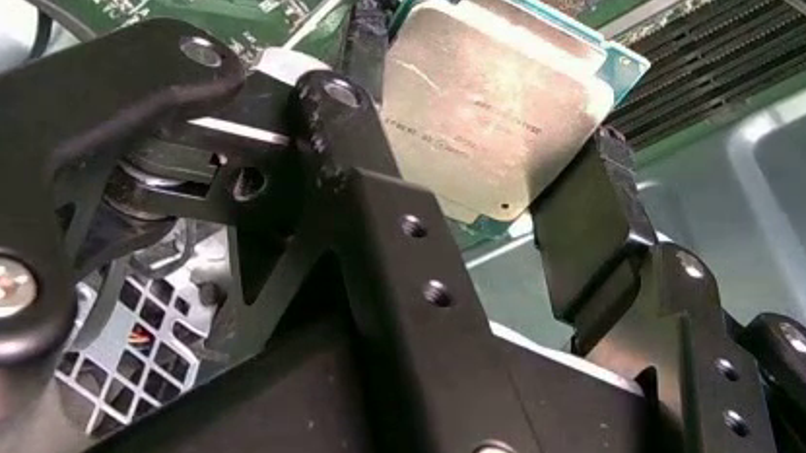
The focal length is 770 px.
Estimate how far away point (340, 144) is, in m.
0.10
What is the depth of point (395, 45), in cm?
14.2
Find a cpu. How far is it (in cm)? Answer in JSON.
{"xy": [513, 86], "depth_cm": 14.5}
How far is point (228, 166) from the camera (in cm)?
11.3
